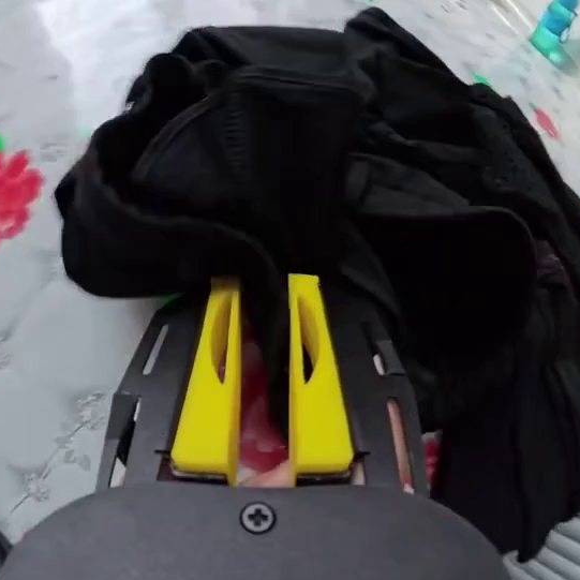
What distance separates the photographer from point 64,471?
0.232 metres

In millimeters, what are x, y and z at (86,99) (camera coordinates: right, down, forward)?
(-280, -274, 309)

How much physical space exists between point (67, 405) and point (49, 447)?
6.0 cm

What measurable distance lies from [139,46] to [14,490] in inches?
25.86

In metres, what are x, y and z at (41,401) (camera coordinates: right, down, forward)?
(-0.263, 0.124, 0.239)

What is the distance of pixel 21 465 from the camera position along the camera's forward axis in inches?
8.59

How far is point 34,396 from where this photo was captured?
23.8 centimetres

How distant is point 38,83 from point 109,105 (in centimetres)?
17.4

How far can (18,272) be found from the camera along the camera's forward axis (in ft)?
0.838

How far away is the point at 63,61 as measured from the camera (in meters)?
0.312

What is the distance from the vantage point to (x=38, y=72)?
300 millimetres

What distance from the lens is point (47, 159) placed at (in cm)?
28.4

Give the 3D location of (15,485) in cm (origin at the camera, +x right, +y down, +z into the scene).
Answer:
(-31.4, 23.9, 21.2)

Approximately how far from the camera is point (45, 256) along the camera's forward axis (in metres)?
0.265

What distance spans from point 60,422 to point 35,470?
0.253ft

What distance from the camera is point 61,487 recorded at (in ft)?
0.743

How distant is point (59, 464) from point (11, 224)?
292mm
